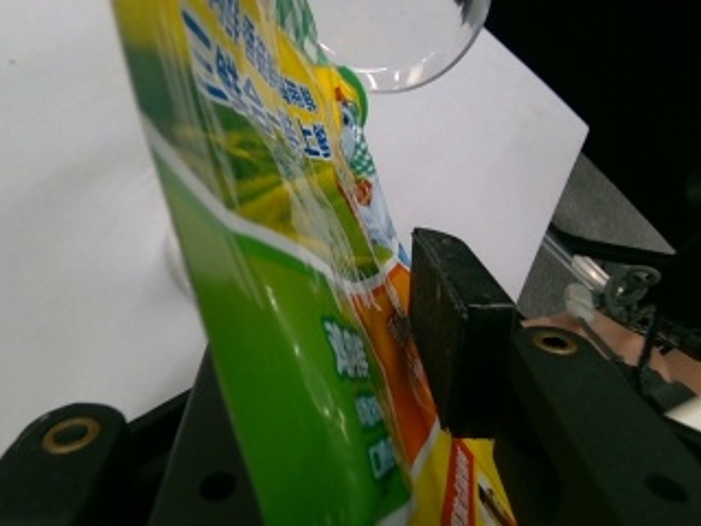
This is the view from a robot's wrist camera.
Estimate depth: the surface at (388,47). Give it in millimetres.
roughly 203 mm
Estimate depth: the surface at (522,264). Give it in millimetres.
roughly 376 mm
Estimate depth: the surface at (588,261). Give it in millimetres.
roughly 1418 mm
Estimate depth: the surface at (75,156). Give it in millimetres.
roughly 251 mm
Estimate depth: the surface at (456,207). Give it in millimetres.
roughly 365 mm
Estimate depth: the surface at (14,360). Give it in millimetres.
roughly 208 mm
